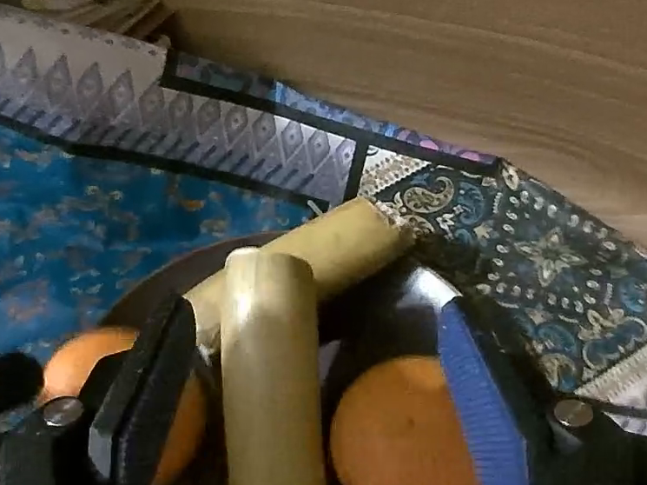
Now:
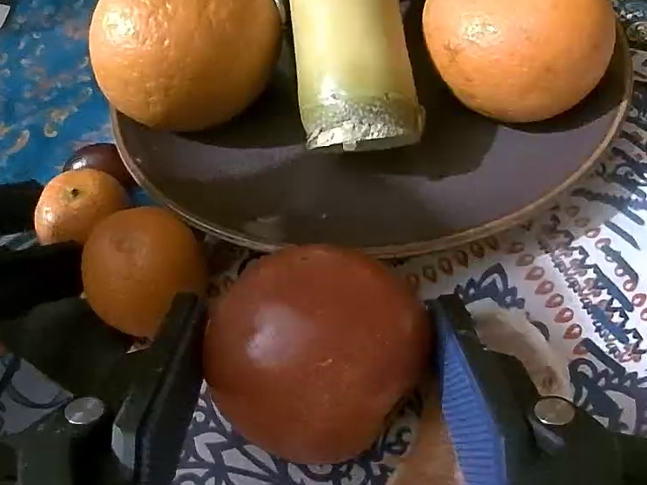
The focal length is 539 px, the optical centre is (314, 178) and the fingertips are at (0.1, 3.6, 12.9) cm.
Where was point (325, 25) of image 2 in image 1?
[255, 452]
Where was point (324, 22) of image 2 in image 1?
[254, 448]
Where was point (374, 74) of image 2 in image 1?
out of view
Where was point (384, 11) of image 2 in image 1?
[305, 441]
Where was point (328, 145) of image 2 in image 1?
out of view
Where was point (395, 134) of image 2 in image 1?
out of view
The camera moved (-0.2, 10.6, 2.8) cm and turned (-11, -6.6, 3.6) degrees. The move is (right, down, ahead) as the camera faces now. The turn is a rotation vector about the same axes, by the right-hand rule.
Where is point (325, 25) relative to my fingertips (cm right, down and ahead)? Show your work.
In image 1: (255, 452)
Lens distortion: too large to triangulate
Depth by eye ≈ 15.8 cm
Right of the camera = (x − centre x) × depth ÷ focal length = (325 − 314) × 15.8 ÷ 539 = 0.3 cm
Down from the camera = (y − centre y) × depth ÷ focal length = (25 − 178) × 15.8 ÷ 539 = -4.5 cm
Offset = (right, down, depth) − fingertips = (0.3, -4.5, 15.8) − (0.1, 3.6, 12.9) = (0.2, -8.1, 2.9) cm
Is that point where the fingertips would close? no
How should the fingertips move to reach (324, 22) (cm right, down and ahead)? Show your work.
In image 1: (254, 448)
Lens distortion: too large to triangulate
Depth by eye ≈ 15.8 cm
Right of the camera = (x − centre x) × depth ÷ focal length = (324 − 314) × 15.8 ÷ 539 = 0.3 cm
Down from the camera = (y − centre y) × depth ÷ focal length = (22 − 178) × 15.8 ÷ 539 = -4.6 cm
Offset = (right, down, depth) − fingertips = (0.3, -4.6, 15.8) − (0.1, 3.6, 12.9) = (0.2, -8.2, 2.9) cm
Is that point where the fingertips would close? no
